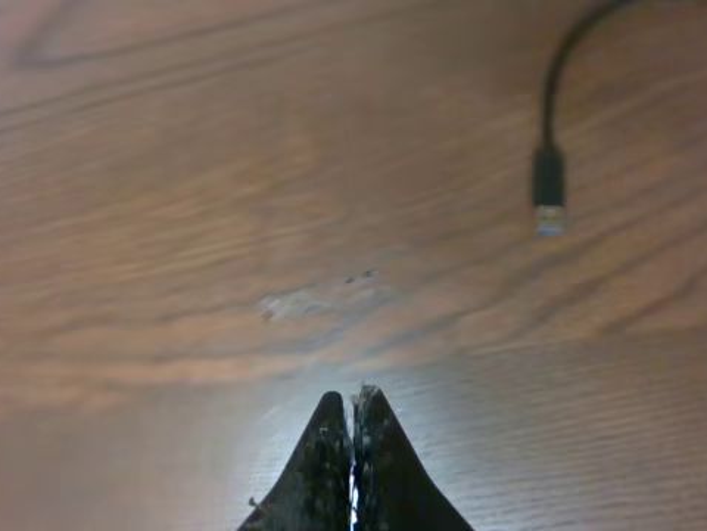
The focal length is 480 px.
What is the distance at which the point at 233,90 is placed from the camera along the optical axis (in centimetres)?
29.8

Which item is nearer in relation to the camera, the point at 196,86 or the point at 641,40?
the point at 641,40

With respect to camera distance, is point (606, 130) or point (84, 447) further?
point (84, 447)

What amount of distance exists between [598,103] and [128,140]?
28.7 centimetres

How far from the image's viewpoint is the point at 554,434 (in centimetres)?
26.0

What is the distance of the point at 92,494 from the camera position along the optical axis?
0.325 meters

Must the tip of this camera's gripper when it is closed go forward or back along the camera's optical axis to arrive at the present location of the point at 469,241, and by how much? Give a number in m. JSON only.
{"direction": "forward", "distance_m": 0.174}

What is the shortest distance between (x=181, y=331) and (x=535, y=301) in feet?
0.711

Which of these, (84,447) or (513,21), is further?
(84,447)

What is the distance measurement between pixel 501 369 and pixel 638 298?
0.259 ft

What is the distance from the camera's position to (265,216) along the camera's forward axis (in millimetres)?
295

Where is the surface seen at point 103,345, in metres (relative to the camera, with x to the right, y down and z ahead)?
(-0.172, 0.055, 0.322)

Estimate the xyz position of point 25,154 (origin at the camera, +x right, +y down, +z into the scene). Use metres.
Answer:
(-0.236, -0.080, 0.333)

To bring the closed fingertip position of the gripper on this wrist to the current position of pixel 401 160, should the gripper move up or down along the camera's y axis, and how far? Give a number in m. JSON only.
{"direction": "up", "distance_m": 0.095}

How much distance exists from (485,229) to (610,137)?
79 millimetres

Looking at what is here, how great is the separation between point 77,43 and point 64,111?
0.047m

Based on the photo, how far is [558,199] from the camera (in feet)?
0.848

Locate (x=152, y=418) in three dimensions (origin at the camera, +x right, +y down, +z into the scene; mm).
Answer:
(-134, 102, 314)

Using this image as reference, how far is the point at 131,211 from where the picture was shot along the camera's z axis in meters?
0.315

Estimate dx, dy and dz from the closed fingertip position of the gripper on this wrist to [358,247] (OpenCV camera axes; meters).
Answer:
(0.006, -0.045, 0.188)

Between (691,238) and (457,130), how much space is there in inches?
5.16

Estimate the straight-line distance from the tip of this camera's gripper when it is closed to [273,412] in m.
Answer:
0.214

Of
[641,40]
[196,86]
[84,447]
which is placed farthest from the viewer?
[84,447]

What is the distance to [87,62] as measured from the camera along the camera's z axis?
0.321 m

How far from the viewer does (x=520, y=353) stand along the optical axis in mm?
264

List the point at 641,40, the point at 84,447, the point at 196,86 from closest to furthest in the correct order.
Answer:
the point at 641,40, the point at 196,86, the point at 84,447

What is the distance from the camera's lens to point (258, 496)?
0.298 metres
